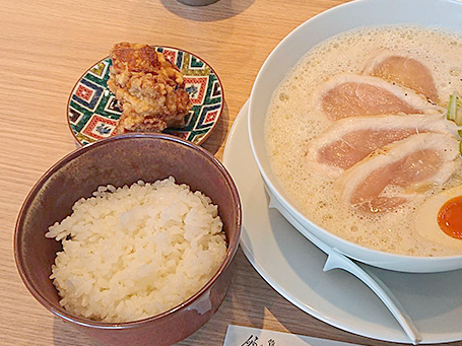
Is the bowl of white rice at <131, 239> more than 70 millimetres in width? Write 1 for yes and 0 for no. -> 1
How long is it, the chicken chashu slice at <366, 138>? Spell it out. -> eighty-nine millimetres
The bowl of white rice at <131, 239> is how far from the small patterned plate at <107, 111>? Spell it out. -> one hundred thirty-seven millimetres
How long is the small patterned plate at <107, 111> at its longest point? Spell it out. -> one hundred thirteen millimetres
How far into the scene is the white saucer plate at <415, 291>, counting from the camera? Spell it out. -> four hundred seventy-five millimetres
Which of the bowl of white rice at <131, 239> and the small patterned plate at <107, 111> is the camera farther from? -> the small patterned plate
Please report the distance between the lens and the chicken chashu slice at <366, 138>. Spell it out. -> five hundred ten millimetres
